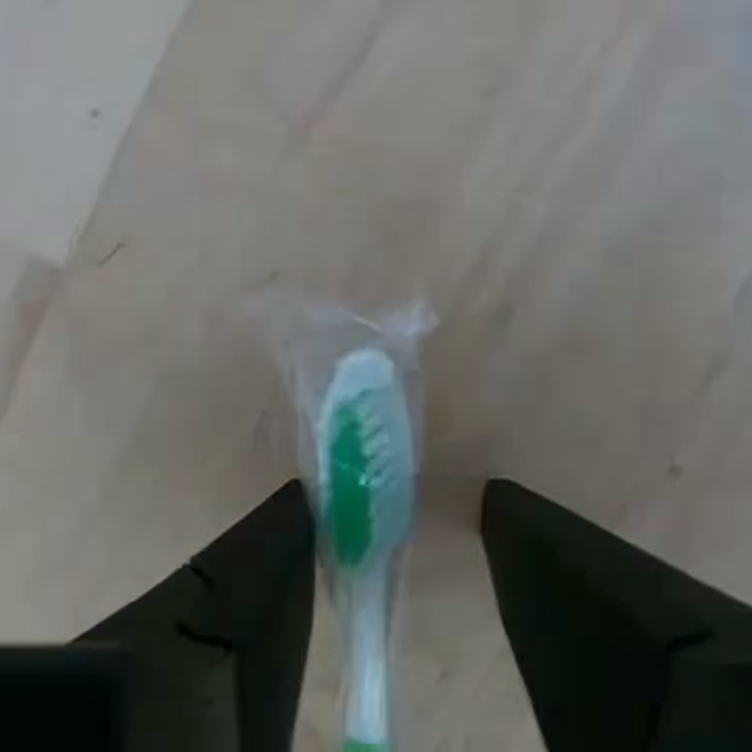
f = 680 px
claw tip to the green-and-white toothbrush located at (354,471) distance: 0.6 inches
